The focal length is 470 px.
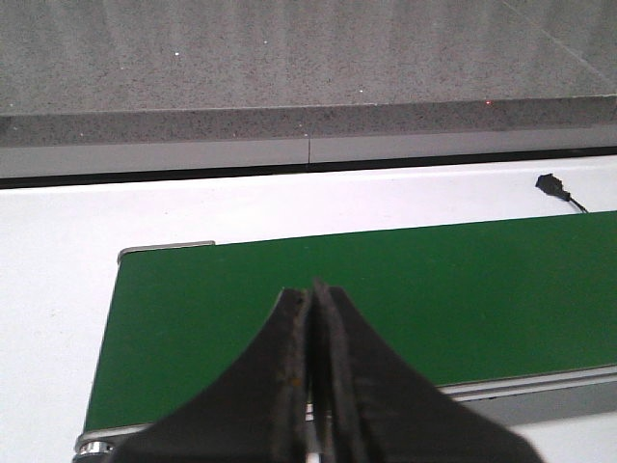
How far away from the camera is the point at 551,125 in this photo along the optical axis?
0.594 metres

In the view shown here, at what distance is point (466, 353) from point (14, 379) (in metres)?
0.350

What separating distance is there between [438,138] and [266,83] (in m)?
0.226

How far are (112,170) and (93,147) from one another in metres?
0.038

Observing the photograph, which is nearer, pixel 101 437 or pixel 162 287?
pixel 101 437

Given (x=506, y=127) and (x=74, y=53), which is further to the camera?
(x=74, y=53)

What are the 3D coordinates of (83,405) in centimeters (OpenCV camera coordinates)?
(-17.4, 15.1, 36.8)

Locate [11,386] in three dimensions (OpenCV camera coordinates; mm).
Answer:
(-236, 140, 377)

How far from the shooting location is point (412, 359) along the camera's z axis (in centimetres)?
32.6

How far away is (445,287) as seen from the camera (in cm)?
37.4

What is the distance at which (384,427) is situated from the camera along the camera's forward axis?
60 millimetres

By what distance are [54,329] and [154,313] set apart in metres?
0.130

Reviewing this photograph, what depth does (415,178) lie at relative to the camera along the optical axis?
0.598 meters

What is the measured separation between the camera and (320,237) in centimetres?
41.5

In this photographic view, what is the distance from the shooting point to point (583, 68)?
2.045 feet

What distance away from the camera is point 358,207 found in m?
0.553

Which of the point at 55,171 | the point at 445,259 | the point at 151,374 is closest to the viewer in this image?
the point at 151,374
